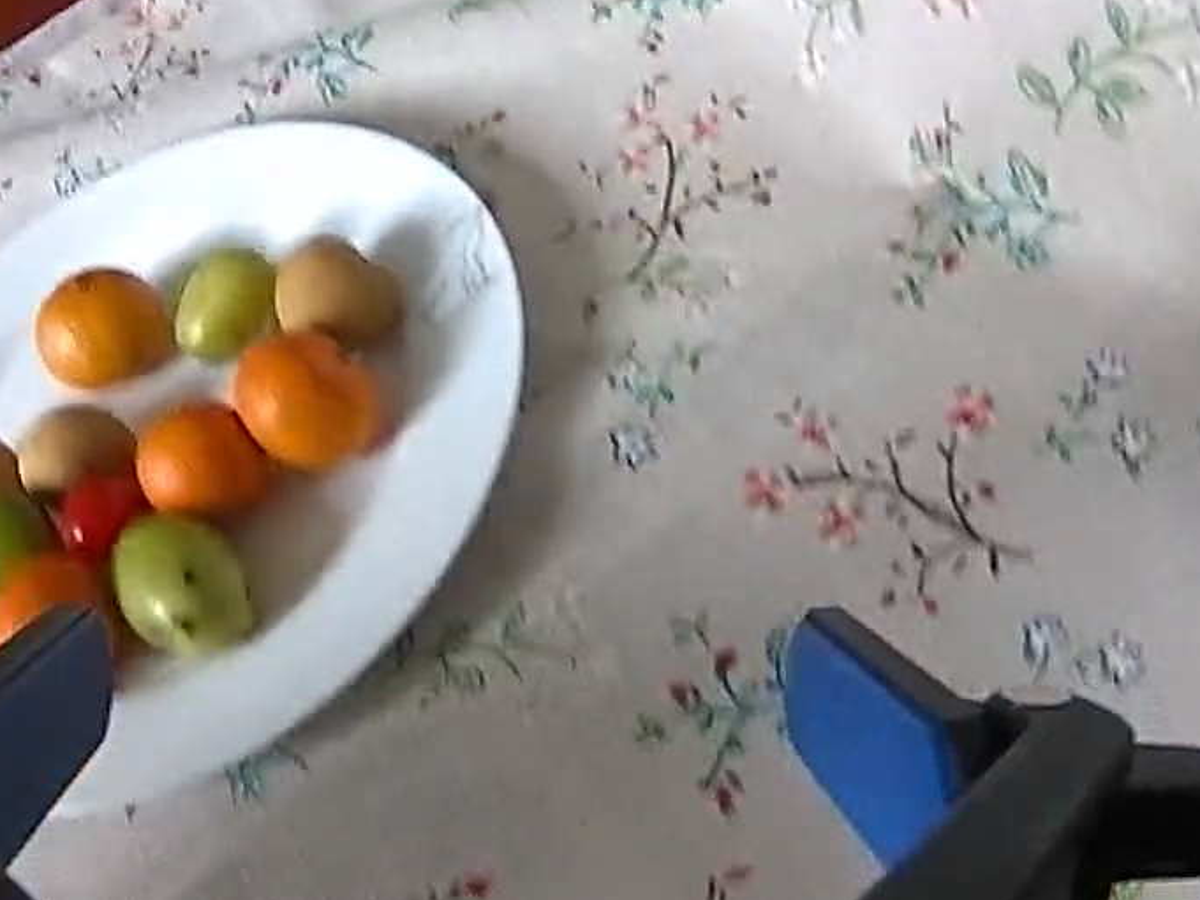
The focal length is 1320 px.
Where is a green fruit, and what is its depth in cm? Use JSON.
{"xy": [175, 569], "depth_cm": 26.7}
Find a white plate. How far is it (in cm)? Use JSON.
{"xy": [340, 553], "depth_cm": 28.0}
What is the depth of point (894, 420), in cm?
25.9
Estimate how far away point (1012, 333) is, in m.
0.261
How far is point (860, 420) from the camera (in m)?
0.262
